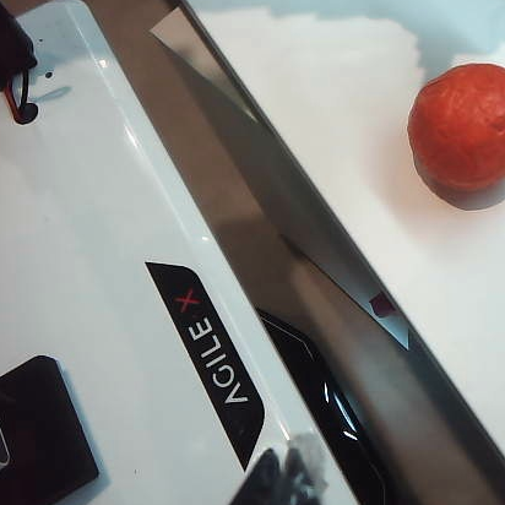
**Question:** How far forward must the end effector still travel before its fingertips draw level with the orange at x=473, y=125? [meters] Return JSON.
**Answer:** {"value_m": 0.224}

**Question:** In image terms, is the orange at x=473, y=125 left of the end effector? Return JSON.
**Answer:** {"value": false}

